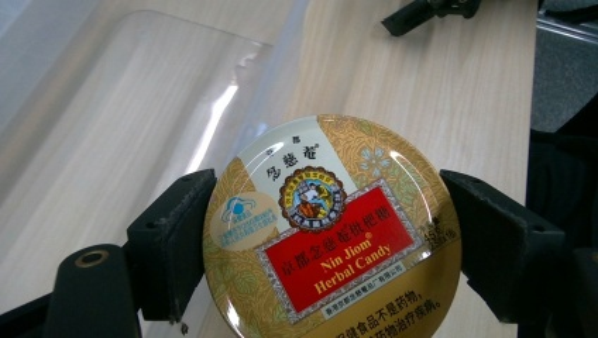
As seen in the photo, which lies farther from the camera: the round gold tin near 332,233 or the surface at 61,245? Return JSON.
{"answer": "surface at 61,245"}
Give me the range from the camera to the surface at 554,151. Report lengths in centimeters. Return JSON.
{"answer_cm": 35.3}
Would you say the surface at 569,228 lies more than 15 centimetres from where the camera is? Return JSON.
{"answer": true}
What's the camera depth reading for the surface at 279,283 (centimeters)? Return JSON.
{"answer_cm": 7.6}
